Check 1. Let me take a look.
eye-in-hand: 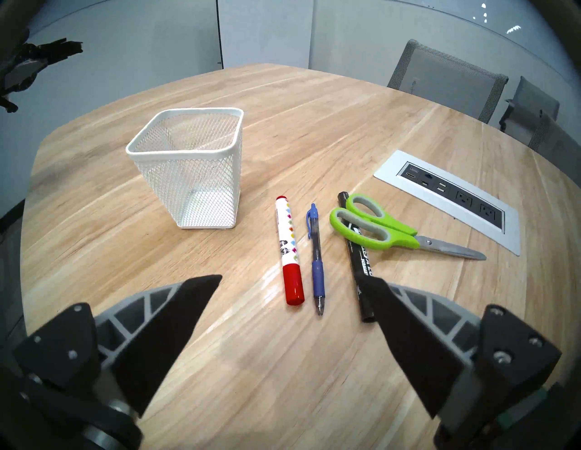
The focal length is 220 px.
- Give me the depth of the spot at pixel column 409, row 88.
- In this image, the depth of the spot at pixel column 409, row 88 is roughly 0.868 m.
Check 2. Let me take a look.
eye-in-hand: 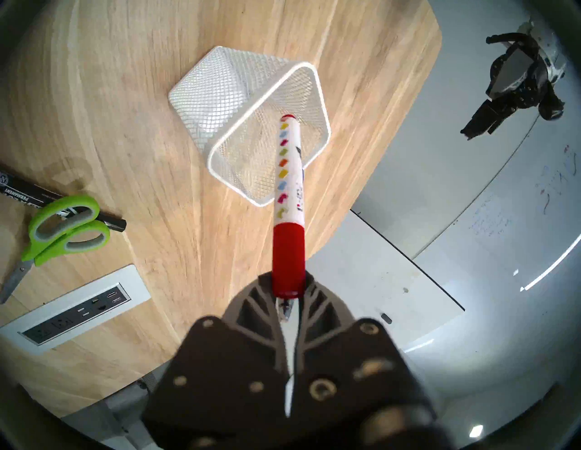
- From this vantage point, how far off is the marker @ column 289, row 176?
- The camera is separated from the marker @ column 289, row 176 by 0.132 m.
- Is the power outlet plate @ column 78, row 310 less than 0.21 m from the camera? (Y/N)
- N.
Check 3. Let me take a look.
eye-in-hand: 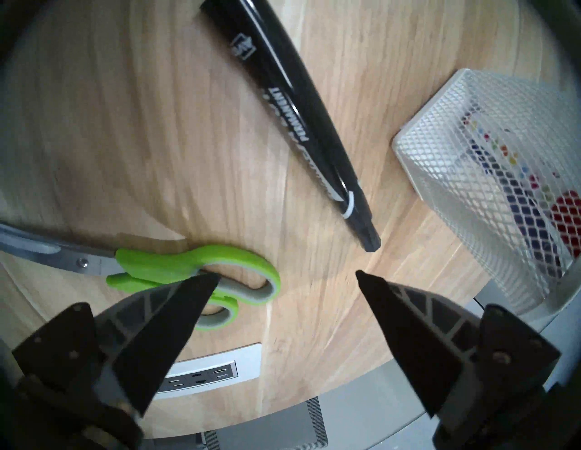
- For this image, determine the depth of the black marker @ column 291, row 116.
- The black marker @ column 291, row 116 is at a depth of 0.083 m.
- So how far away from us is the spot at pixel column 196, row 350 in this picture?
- The spot at pixel column 196, row 350 has a depth from the camera of 0.191 m.
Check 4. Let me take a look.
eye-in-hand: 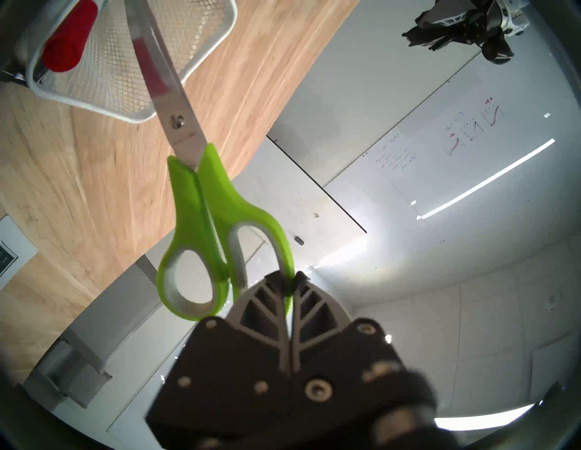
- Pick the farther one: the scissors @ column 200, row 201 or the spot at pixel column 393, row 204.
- Between the scissors @ column 200, row 201 and the spot at pixel column 393, row 204, the object deeper in the scene is the spot at pixel column 393, row 204.
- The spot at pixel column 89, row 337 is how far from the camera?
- Looking through the camera, the spot at pixel column 89, row 337 is about 0.629 m away.
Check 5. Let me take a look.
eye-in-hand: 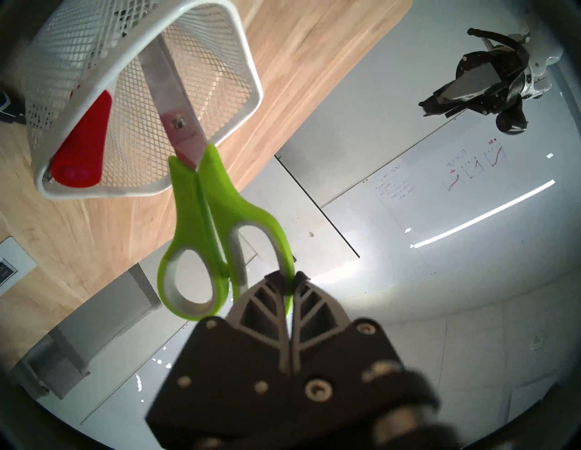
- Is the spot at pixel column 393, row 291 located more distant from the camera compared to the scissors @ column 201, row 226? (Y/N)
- Y.
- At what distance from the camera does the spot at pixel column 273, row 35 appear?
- The spot at pixel column 273, row 35 appears at a camera distance of 0.248 m.
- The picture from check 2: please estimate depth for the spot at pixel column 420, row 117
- Measured from the camera, the spot at pixel column 420, row 117 is 1.647 m away.
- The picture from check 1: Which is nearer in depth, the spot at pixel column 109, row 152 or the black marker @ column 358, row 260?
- From the camera's viewpoint, the closer of the spot at pixel column 109, row 152 and the black marker @ column 358, row 260 is the black marker @ column 358, row 260.
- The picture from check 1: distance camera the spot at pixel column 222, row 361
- The depth at the spot at pixel column 222, row 361 is 0.166 m.
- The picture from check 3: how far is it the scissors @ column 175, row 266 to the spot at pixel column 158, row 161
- The real-world distance between the scissors @ column 175, row 266 and the spot at pixel column 158, row 161 is approximately 0.055 m.
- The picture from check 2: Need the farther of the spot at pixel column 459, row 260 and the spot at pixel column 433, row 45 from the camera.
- Out of the spot at pixel column 459, row 260 and the spot at pixel column 433, row 45, the one further from the camera is the spot at pixel column 459, row 260.
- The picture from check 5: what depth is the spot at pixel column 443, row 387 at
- Along the camera's viewing axis, the spot at pixel column 443, row 387 is 1.588 m out.
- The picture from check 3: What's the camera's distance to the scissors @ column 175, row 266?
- Along the camera's viewing axis, the scissors @ column 175, row 266 are 0.112 m out.
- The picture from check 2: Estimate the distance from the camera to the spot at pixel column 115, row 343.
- In camera coordinates, the spot at pixel column 115, row 343 has a depth of 0.384 m.
